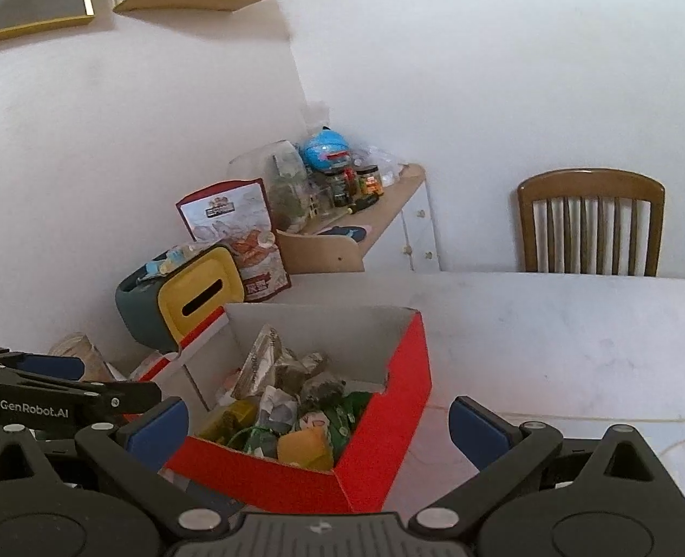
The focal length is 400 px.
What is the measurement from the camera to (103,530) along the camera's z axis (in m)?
0.044

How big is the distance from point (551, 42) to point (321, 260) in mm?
904

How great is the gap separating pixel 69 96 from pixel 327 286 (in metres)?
0.620

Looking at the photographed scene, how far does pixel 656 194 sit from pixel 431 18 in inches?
31.36

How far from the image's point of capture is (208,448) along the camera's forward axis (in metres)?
0.309

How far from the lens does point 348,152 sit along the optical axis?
1.180m

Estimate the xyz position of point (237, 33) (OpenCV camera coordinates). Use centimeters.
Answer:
(-28.2, -69.8, 97.0)

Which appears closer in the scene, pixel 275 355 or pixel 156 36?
pixel 275 355

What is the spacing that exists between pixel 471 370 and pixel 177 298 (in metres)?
0.439

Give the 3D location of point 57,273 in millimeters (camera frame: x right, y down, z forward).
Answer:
(-485, -16, 572)

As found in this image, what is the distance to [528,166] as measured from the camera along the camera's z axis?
110.7 cm

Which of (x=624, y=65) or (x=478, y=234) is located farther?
(x=478, y=234)

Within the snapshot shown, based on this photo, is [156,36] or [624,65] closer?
[156,36]

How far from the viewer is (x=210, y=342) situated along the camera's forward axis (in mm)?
508

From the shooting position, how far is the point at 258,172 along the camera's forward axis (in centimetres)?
92.5

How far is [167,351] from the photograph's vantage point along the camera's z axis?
2.022 feet

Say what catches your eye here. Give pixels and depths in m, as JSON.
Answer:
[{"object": "red box", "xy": [377, 430], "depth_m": 0.315}]

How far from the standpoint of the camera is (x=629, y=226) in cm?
95.7
